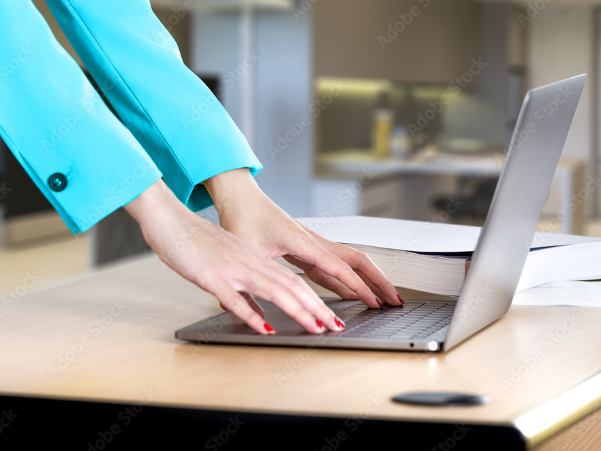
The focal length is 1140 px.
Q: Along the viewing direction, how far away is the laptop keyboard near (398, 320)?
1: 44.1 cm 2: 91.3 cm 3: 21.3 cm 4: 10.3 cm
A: 2
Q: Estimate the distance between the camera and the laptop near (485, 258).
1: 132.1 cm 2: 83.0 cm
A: 2
